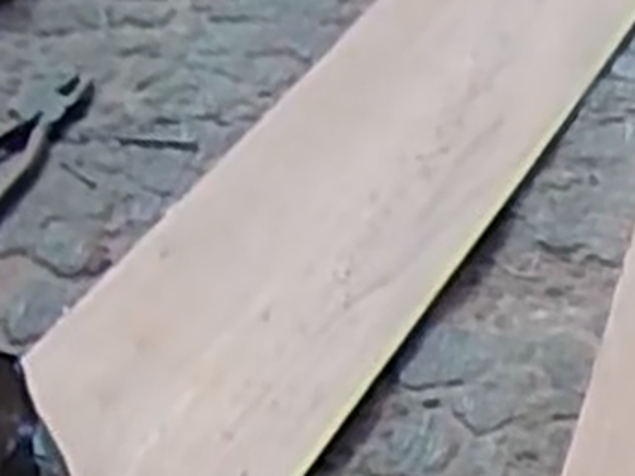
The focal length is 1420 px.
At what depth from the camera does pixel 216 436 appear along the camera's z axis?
85.2 cm

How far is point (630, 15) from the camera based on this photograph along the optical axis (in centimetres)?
114.1

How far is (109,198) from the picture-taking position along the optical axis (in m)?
1.07

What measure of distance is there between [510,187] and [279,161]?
17.5 centimetres

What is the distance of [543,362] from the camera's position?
2.910 ft

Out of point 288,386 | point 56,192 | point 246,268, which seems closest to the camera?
point 288,386

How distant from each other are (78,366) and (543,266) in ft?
1.03

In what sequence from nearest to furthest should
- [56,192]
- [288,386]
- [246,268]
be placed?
[288,386] < [246,268] < [56,192]

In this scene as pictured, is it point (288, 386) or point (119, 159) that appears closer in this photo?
point (288, 386)

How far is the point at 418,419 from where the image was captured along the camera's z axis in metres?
0.86

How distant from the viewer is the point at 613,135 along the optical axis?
1.05 metres

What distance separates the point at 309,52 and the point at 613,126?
0.28 meters

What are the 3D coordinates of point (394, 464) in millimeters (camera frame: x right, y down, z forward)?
(45, 134, 839)

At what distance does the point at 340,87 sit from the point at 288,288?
0.812 ft

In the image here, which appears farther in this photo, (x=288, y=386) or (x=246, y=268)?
(x=246, y=268)

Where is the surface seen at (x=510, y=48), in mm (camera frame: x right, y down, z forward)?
(158, -156, 1165)

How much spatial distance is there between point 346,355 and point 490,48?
370 mm

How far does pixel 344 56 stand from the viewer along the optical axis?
1187 mm

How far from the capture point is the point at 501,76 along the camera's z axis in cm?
113.3

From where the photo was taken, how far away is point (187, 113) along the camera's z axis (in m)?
1.15

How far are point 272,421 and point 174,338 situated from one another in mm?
118

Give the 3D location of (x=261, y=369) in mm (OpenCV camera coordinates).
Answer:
(-35, 83, 904)

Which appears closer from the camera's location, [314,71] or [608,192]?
[608,192]
